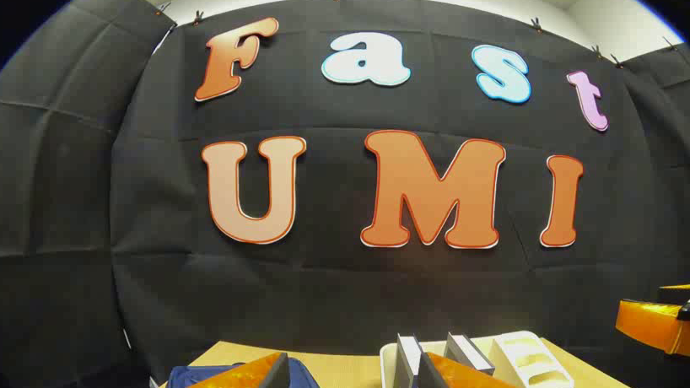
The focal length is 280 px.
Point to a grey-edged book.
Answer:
(470, 352)

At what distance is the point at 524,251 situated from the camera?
23.92 inches

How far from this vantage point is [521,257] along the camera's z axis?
0.608 m

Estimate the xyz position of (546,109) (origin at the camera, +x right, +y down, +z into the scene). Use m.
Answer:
(0.622, -0.334, 0.640)

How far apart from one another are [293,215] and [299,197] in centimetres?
5.4

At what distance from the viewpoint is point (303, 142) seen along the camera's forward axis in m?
0.680

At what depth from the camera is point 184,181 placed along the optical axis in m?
0.696

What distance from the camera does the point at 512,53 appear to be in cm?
66.3

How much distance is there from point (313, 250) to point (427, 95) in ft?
1.871

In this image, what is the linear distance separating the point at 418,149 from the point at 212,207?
0.585 m

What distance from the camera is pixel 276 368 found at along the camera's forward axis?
0.353ft

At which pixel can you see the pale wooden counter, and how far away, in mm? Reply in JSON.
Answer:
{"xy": [362, 380], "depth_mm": 538}

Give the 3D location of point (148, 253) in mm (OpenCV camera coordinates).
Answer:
(-589, 175, 632)

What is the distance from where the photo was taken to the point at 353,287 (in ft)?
2.230

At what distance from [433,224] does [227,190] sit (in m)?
0.557

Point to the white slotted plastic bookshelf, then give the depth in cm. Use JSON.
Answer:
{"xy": [530, 364], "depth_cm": 33.9}

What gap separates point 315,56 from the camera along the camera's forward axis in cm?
70.1
